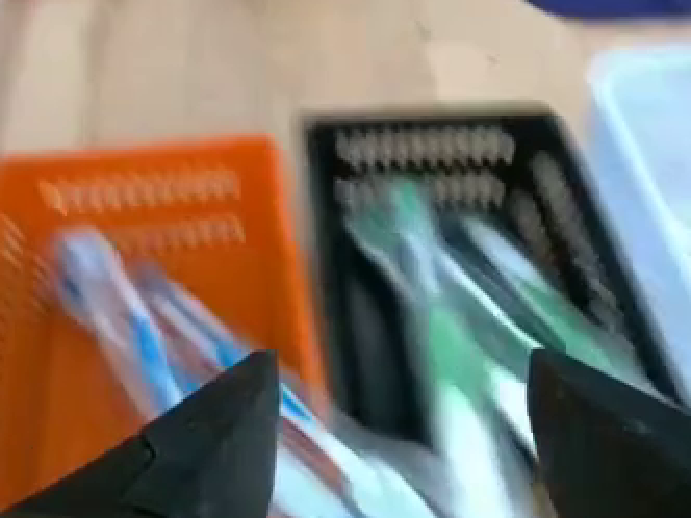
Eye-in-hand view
**More than 80 centimeters between the camera and point (55, 90)? Yes or no?**
no

**More than 60 centimeters between the camera and point (633, 100)? Yes or no?**
no

**More than 70 centimeters between the camera and point (436, 217)? Yes or no?**
no

